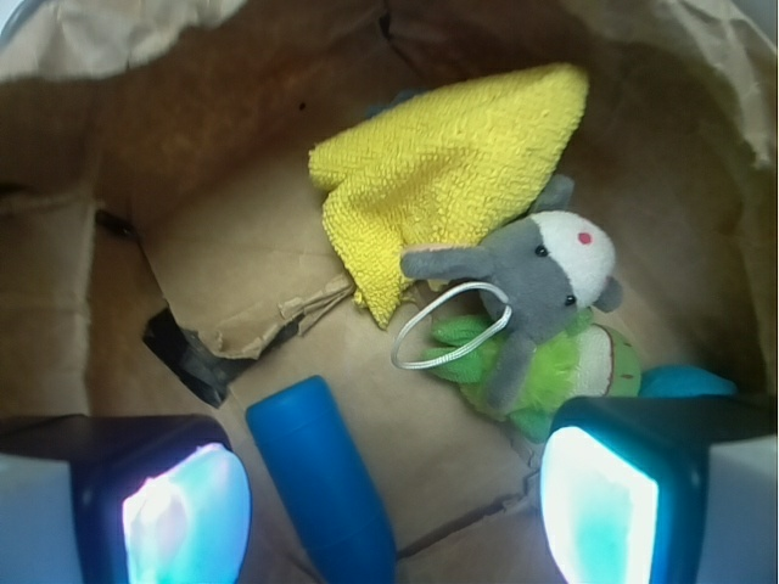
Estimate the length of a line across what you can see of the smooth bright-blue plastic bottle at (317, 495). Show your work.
Actual span ≈ 3.2 cm
Edges: (286, 510), (368, 473)
Apparent span = sqrt((368 - 286)^2 + (510 - 473)^2) = 90 px
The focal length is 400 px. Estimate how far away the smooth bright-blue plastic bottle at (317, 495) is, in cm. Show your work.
Depth = focal length * actual span / apparent span = 400 * 3.2 / 90 = 14.2 cm
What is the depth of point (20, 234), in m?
0.108
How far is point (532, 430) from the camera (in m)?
0.135
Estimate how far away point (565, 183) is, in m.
0.122
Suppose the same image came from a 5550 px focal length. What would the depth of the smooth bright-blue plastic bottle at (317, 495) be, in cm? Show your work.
Depth = focal length * actual span / apparent span = 5550 * 3.2 / 90 = 197.3 cm
